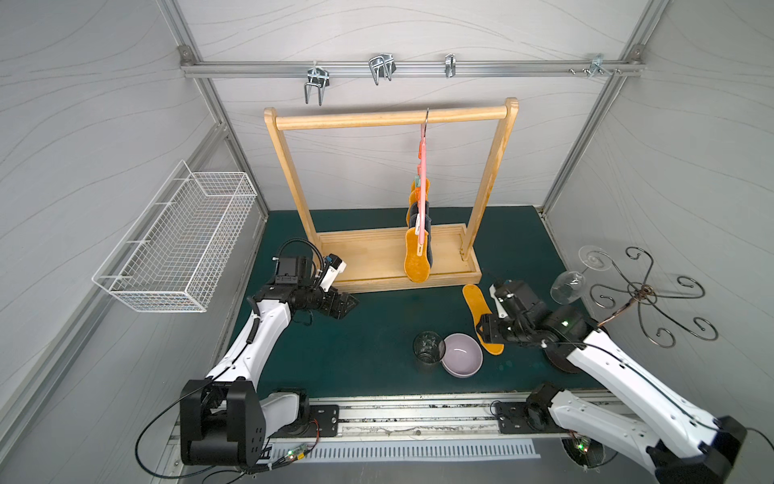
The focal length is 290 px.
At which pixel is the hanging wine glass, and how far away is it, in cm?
(594, 257), 68.0 cm
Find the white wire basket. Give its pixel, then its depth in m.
(202, 217), 0.776 m
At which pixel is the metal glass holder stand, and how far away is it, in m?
(643, 293), 0.631 m
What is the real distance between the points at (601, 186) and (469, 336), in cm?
64.3
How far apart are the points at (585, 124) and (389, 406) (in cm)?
106.3
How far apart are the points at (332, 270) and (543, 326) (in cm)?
48.9
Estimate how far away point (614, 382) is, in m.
0.460
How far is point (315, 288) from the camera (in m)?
0.731
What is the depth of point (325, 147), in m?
1.062
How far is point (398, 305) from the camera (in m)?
0.964
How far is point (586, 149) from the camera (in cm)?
102.7
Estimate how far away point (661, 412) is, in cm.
41.9
